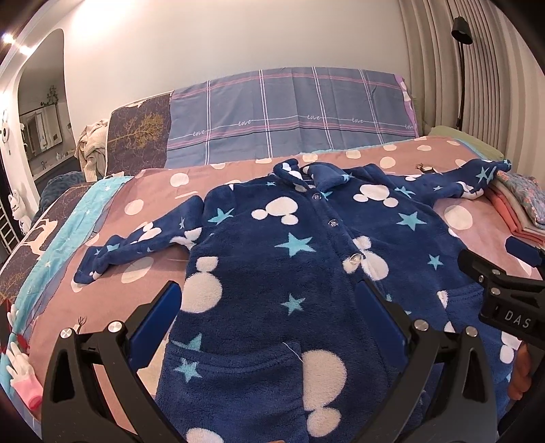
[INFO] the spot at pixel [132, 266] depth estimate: 30.3 cm
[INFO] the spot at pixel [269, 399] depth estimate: 12.3 cm
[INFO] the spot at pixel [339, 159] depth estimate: 80.9 cm
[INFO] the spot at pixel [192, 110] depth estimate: 99.6 cm
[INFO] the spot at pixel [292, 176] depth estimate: 42.3 cm
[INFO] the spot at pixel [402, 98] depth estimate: 95.7 cm
